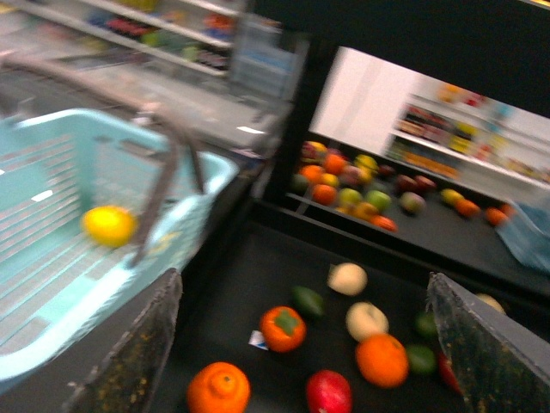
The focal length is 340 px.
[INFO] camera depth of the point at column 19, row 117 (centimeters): 44.5
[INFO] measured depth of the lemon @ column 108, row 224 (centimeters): 53.3
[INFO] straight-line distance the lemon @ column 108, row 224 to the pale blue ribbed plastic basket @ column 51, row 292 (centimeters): 12.0
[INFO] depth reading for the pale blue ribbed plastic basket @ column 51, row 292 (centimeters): 47.4
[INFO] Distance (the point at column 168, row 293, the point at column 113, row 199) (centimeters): 54.6
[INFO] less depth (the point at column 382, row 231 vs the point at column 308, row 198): point at column 382, row 231
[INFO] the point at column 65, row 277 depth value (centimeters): 49.8
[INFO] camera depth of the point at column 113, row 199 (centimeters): 57.8
